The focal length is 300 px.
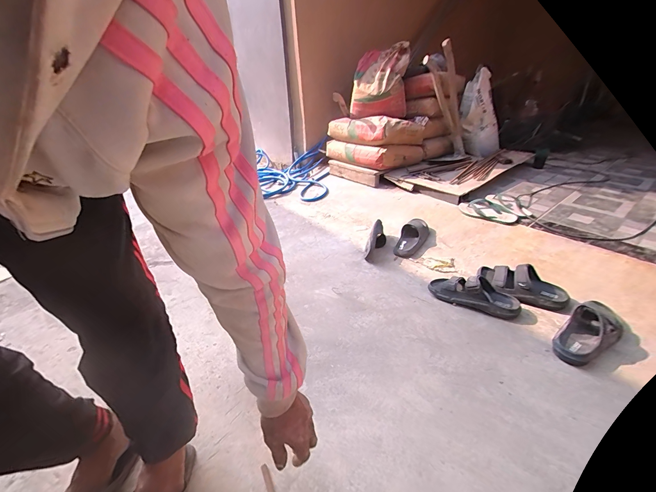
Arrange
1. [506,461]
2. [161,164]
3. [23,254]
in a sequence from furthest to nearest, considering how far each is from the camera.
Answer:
[506,461] > [23,254] > [161,164]

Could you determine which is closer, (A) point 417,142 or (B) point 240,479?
(B) point 240,479

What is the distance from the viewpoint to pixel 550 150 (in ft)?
6.57

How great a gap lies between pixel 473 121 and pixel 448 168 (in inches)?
11.10

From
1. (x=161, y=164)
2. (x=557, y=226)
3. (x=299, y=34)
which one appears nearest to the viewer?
(x=161, y=164)

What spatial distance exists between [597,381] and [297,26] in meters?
2.16

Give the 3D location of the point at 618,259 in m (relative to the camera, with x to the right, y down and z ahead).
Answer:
(1.020, 0.047, 1.049)

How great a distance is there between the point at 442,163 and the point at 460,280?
1090 millimetres

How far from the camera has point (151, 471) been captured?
1.875 ft

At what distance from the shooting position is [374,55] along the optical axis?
1721mm

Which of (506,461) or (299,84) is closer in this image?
(506,461)

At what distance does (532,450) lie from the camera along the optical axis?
61.5cm

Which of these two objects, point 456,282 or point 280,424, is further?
point 456,282

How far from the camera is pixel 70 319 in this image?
1.339 feet

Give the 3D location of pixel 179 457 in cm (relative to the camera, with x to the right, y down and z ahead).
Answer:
(-30.2, 43.1, 60.8)

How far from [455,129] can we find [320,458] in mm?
1709

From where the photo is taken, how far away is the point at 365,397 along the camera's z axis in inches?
29.43

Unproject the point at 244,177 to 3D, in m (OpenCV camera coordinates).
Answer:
(-0.070, -0.058, 0.252)

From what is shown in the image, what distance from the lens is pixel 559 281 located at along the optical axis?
3.384 feet

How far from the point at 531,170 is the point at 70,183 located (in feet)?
7.24

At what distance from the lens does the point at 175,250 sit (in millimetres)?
270

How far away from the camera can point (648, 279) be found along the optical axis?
95.2 centimetres

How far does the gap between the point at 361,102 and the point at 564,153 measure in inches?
52.42
